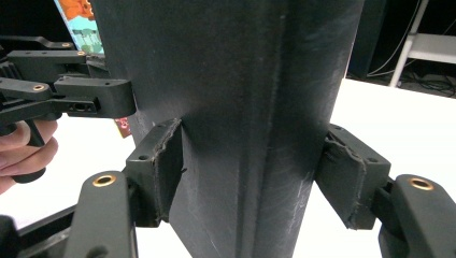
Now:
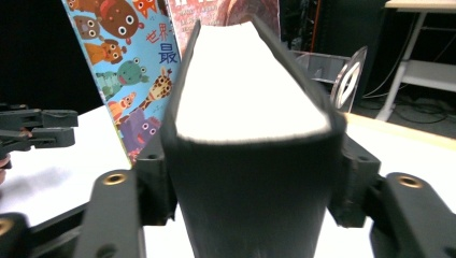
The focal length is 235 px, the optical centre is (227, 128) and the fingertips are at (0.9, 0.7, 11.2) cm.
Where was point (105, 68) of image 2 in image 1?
[83, 25]
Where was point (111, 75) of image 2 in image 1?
[90, 33]
